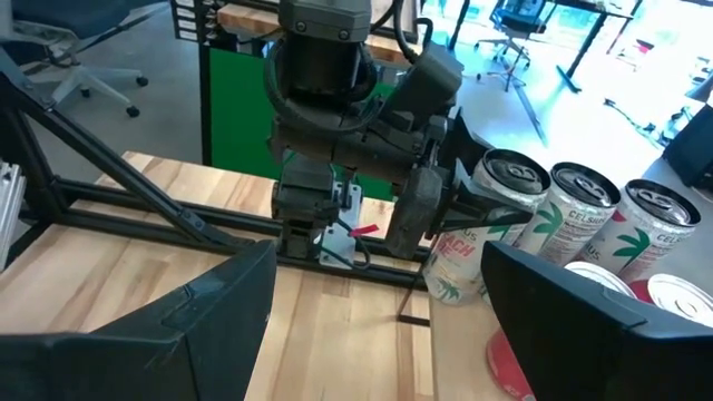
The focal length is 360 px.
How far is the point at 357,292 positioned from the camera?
53.0cm

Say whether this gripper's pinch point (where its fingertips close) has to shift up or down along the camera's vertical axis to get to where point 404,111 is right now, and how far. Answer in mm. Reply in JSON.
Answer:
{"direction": "up", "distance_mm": 78}

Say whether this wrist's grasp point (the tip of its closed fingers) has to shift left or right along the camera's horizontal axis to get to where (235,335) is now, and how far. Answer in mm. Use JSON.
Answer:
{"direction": "left", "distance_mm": 36}

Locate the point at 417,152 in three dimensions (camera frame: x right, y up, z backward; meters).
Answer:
(0.046, 0.033, -0.269)

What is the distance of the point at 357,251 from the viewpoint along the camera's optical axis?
57.3 cm

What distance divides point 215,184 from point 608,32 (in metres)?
4.296

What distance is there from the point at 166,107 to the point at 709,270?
3259 mm

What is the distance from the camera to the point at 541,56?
148.45 inches

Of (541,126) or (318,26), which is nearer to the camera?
(318,26)

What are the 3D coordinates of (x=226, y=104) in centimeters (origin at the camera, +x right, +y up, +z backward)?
(-52.4, 37.6, -148.1)

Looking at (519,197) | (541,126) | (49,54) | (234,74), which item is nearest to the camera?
(519,197)

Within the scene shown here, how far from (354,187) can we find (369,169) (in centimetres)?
38.5

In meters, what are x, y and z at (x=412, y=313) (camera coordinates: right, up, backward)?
(0.083, -0.168, -0.518)

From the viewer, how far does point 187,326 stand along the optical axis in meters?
0.059

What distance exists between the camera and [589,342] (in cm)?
6.6

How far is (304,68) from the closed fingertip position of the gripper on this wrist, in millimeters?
174

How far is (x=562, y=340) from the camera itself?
0.240ft

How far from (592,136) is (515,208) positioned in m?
3.312

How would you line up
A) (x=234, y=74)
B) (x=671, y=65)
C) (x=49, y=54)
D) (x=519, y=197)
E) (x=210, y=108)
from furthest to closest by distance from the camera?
(x=671, y=65), (x=49, y=54), (x=210, y=108), (x=234, y=74), (x=519, y=197)

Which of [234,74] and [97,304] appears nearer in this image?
[97,304]

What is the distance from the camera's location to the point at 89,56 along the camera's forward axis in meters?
2.494

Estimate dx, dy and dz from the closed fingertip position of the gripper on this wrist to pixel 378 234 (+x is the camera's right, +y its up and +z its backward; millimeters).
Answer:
(30, -47, -508)

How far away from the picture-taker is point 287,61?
0.807 feet

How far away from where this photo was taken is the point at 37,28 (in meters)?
1.724

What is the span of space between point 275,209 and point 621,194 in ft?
1.180

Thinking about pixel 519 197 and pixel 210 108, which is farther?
pixel 210 108

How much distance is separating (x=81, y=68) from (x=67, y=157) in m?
0.718
